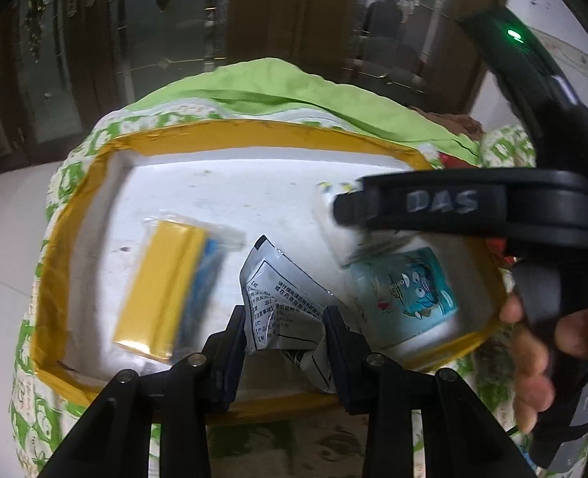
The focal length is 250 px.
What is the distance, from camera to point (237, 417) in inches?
2.80

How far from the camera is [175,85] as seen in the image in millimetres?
235

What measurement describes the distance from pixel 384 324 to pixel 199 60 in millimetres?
994

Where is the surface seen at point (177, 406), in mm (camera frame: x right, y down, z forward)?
(-31, 44, 49)

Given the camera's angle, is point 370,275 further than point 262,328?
Yes

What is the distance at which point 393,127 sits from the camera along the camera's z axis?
0.280 metres

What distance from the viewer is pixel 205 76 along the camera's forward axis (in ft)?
0.813

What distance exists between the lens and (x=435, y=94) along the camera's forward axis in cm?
75.8

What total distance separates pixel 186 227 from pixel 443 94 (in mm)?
1092

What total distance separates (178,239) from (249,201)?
69mm

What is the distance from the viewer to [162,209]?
168 mm

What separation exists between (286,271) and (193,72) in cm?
97.0

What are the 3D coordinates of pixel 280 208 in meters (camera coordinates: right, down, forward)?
(-0.010, -0.023, 0.187)

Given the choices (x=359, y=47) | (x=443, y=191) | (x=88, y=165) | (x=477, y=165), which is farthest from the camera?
(x=359, y=47)

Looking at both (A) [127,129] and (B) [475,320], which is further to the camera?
(A) [127,129]

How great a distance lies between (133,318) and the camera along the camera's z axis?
0.098 metres

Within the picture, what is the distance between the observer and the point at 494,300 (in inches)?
5.28

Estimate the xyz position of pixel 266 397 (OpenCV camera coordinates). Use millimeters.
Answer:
(-14, 82, 109)

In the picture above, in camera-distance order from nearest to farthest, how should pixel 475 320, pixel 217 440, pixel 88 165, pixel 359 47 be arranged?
pixel 217 440
pixel 475 320
pixel 88 165
pixel 359 47

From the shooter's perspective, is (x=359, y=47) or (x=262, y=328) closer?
(x=262, y=328)

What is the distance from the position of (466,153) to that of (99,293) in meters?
0.445

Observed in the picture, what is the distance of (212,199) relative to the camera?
18.1cm

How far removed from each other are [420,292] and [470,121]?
523 millimetres
